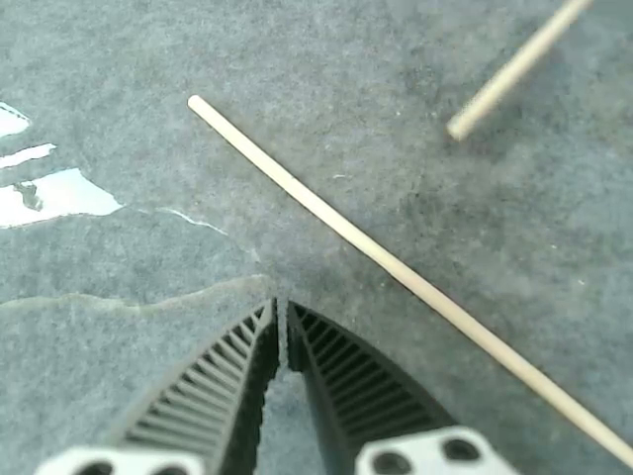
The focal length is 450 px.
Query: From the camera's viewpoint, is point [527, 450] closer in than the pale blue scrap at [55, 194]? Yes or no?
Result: Yes.
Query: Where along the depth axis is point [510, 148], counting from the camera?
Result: Approx. 16.6cm.
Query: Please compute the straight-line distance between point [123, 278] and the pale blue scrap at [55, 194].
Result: Approx. 4.6cm.
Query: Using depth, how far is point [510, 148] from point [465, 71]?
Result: Approx. 3.6cm.
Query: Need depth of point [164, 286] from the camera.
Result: Approx. 16.5cm.
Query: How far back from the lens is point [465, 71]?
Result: Approx. 17.5cm.
